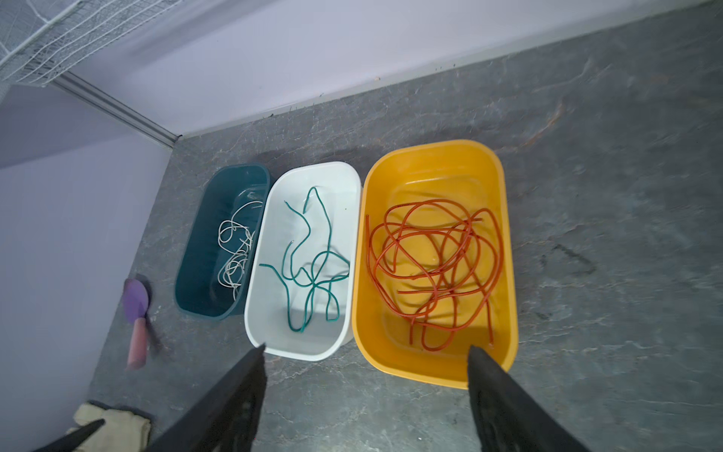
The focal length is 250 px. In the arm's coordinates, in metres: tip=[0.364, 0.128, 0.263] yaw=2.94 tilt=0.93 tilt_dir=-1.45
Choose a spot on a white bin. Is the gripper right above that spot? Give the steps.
White bin: at (335, 177)
Spot straight below the gripper: (443, 340)
Gap right in the picture ≈ -0.132 m
Gap up in the picture ≈ 0.216 m
Picture right, in the arm's axes = (cos(yaw), sin(yaw)) = (cos(2.94), sin(2.94)) = (-0.980, 0.200)
Picture up, in the arm's axes = (-sin(yaw), cos(yaw)) = (-0.200, -0.980)
Move = gap right × picture right + gap up × picture up = -0.132 × (-0.980, 0.200) + 0.216 × (-0.200, -0.980) = (0.086, -0.238) m
Goal = tip + move = (0.364, 0.128) + (0.086, -0.238) = (0.450, -0.110) m
Distance to move = √(0.086² + (-0.238)²) = 0.253 m
Lined up (within 0.02 m)? 0.253 ≥ 0.02, so no
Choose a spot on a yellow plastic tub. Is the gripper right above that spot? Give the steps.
Yellow plastic tub: at (450, 170)
Spot straight below the gripper: (443, 340)
Gap right in the picture ≈ 0.035 m
Gap up in the picture ≈ 0.197 m
Picture right, in the arm's axes = (cos(yaw), sin(yaw)) = (cos(2.94), sin(2.94)) = (-0.980, 0.200)
Picture up, in the arm's axes = (-sin(yaw), cos(yaw)) = (-0.200, -0.980)
Move = gap right × picture right + gap up × picture up = 0.035 × (-0.980, 0.200) + 0.197 × (-0.200, -0.980) = (-0.074, -0.186) m
Goal = tip + move = (0.364, 0.128) + (-0.074, -0.186) = (0.290, -0.058) m
Distance to move = √((-0.074)² + (-0.186)²) = 0.200 m
Lined up (within 0.02 m)? 0.200 ≥ 0.02, so no
